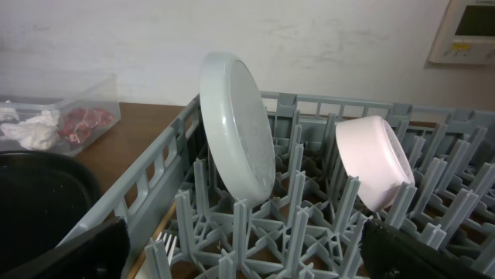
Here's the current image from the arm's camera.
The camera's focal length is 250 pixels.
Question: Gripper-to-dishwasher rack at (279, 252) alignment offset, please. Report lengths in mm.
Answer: 36 right / 147 down

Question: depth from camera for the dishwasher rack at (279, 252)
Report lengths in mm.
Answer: 264

